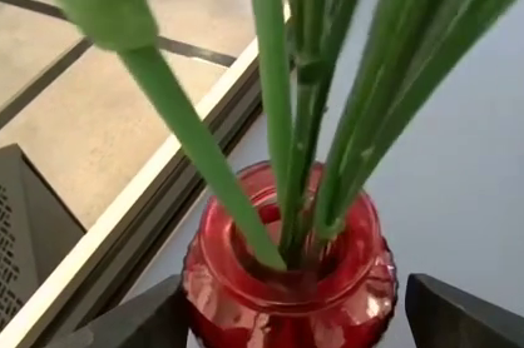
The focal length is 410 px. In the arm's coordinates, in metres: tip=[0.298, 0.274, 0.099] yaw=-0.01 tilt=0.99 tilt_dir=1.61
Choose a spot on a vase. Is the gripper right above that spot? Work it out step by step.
Vase: at (288, 301)
Going straight down, the gripper lands at: (298, 294)
Gap right in the picture ~ -0.002 m
Gap up in the picture ~ -0.014 m
Picture right, in the arm's axes = (cos(yaw), sin(yaw)) = (cos(-0.01), sin(-0.01)) = (1.000, -0.010)
Picture up, in the arm's axes = (-sin(yaw), cos(yaw)) = (0.010, 1.000)
Move = gap right * picture right + gap up * picture up = -0.002 * (1.000, -0.010) + (-0.014) * (0.010, 1.000) = (-0.002, -0.014) m
New position = tip + move = (0.298, 0.274) + (-0.002, -0.014) = (0.296, 0.260) m
Length of the move = sqrt((-0.002)**2 + (-0.014)**2) = 0.014 m
Lined up (within 0.02 m)? 0.014 < 0.02, so yes
